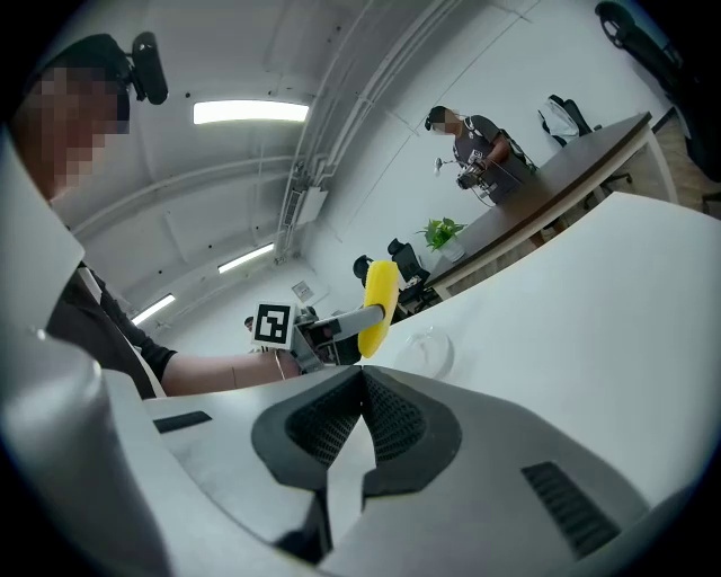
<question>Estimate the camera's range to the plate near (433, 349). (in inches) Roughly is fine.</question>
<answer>It's about 12 in away.</answer>
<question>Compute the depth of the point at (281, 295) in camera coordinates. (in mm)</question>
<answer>4569 mm.</answer>
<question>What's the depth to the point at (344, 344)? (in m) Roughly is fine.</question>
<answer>Somewhere near 0.29 m.</answer>
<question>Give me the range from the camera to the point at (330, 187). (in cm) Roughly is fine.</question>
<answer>About 336 cm from the camera.</answer>
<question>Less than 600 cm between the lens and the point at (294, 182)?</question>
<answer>yes</answer>
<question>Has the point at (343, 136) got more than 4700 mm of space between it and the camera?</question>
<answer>no</answer>
